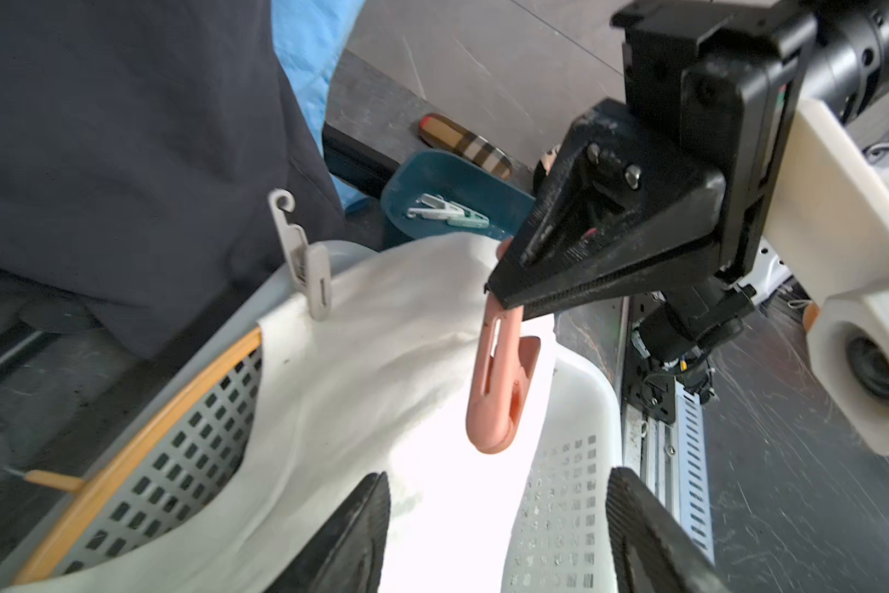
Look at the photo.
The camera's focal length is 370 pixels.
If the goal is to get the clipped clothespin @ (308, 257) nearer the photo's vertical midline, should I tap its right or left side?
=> left
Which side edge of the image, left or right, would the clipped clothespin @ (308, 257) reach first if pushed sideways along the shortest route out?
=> left
